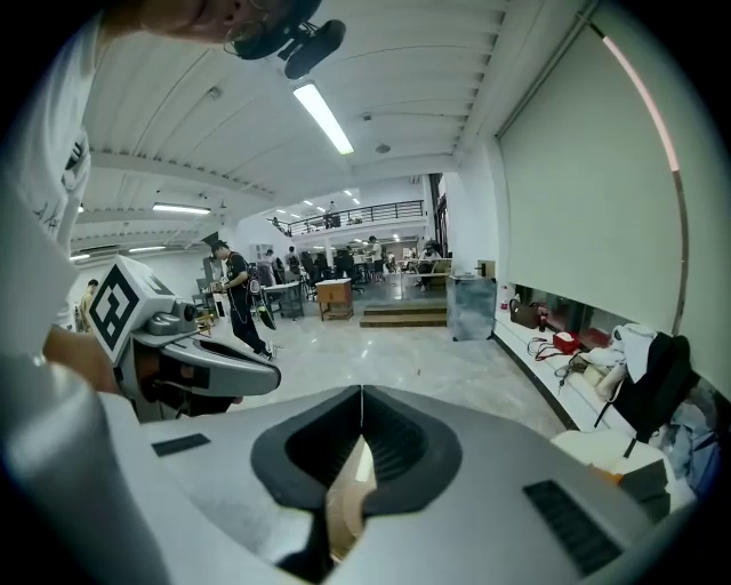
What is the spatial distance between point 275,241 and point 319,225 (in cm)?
150.4

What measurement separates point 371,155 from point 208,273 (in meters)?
5.600

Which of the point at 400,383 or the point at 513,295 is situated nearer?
the point at 400,383

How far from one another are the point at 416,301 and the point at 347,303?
1296 mm

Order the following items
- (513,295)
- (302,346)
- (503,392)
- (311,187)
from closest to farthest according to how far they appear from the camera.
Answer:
(503,392), (513,295), (302,346), (311,187)

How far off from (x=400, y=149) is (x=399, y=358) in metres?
3.135

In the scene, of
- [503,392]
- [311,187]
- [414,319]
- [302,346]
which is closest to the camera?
[503,392]

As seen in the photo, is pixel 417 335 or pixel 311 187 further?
pixel 311 187

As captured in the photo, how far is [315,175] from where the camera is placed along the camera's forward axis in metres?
2.824

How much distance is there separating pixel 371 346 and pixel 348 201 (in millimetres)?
4025

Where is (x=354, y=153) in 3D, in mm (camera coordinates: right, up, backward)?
(-174, 2368, -2310)

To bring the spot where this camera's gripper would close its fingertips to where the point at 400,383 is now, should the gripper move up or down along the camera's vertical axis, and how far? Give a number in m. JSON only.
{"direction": "down", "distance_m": 0.702}

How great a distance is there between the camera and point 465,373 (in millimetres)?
1428

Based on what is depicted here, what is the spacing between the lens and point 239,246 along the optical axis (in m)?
3.970

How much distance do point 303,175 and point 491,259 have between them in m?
3.420

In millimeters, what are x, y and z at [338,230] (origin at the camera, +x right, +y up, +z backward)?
(-742, 1921, -4564)

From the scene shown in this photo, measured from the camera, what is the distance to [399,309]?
296.5cm

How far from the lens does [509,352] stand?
149.1cm

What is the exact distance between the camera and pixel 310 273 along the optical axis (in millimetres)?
3993

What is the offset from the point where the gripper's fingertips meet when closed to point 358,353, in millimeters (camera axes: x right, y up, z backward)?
(-82, -609, -1941)

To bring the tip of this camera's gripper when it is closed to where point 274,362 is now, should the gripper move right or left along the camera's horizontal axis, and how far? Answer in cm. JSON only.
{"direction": "left", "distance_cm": 112.1}

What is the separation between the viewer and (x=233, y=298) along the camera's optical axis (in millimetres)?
1774

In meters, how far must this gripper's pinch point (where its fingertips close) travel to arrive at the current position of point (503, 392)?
1.651

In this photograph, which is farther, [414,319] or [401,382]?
[414,319]

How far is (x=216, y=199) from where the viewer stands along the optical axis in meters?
2.505

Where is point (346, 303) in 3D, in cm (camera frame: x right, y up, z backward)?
(-34.5, -7.5, -315.3)

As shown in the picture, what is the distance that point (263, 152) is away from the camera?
71.84 inches
